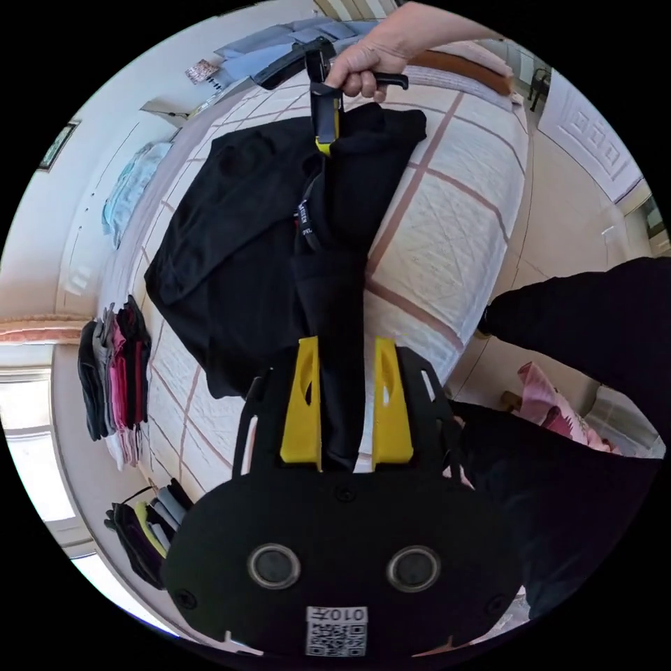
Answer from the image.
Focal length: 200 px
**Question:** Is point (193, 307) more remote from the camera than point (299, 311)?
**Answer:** yes

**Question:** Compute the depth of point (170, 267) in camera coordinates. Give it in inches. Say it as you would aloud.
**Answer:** nine inches

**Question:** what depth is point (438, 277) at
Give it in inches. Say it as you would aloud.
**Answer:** six inches

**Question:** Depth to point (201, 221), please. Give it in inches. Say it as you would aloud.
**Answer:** eight inches

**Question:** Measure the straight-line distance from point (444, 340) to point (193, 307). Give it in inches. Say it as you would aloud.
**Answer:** eleven inches

